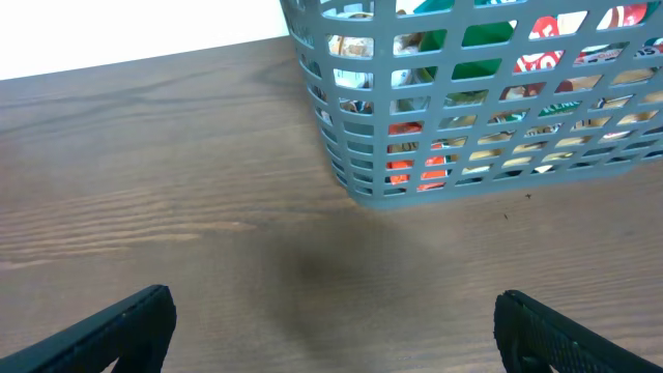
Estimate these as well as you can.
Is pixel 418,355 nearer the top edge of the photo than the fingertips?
No.
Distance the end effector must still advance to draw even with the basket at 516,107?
5.9 inches ahead.
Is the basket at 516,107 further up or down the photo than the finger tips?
The basket at 516,107 is further up in the photo.
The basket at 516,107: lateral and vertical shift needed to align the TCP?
Move the gripper 4.8 inches right and 0.9 inches up.
